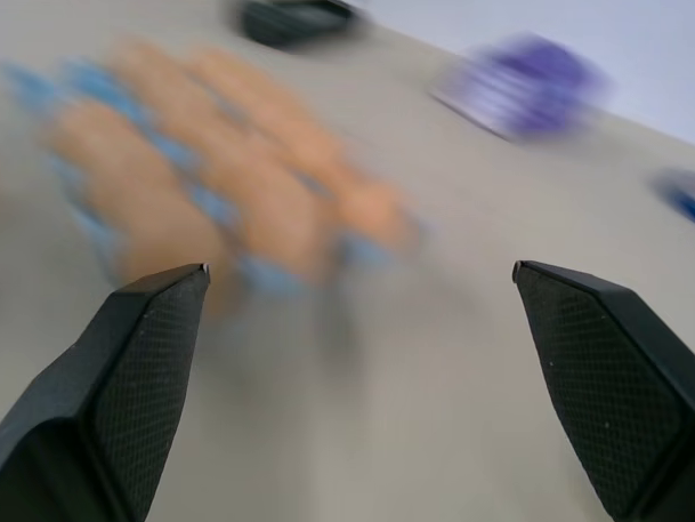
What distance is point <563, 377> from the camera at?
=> 8.2 cm.
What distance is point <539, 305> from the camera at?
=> 9.3 cm.
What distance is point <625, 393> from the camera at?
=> 6.6 cm.
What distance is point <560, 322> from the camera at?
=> 8.4 cm.
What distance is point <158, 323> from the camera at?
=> 7.3 cm.
